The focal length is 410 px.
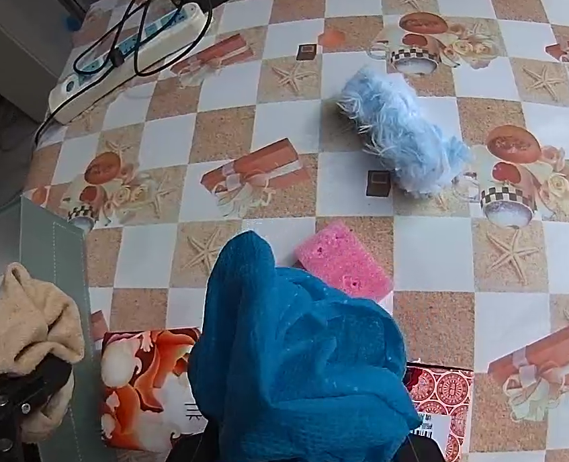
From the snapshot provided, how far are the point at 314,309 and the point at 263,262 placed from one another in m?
0.02

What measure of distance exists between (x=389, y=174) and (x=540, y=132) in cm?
15.8

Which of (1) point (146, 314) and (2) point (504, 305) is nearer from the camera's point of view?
(2) point (504, 305)

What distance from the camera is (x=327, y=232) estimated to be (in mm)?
328

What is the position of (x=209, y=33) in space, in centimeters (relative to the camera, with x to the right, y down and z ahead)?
(-9.5, -25.2, 47.9)

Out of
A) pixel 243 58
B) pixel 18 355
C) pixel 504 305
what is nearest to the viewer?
pixel 18 355

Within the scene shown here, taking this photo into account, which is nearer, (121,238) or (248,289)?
(248,289)

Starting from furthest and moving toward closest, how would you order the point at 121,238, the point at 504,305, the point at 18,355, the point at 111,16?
the point at 111,16 → the point at 121,238 → the point at 504,305 → the point at 18,355

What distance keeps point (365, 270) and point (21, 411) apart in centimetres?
25.0

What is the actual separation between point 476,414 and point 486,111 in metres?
0.27

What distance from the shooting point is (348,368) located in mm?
86

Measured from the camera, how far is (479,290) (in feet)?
1.00

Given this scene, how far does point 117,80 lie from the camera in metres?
0.48

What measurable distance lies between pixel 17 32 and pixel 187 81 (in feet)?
3.12

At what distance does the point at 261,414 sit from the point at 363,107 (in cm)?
31.4

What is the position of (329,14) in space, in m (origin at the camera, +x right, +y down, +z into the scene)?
(0.049, -0.259, 0.442)

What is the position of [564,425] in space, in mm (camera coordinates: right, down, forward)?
(224, 146, 247)

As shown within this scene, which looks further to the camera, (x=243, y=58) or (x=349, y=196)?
(x=243, y=58)

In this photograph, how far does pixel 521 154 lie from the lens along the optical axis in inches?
13.06

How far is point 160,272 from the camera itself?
1.243 ft

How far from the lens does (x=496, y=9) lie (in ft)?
1.29

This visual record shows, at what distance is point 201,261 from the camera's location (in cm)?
37.2

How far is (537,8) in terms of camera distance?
38.2 cm
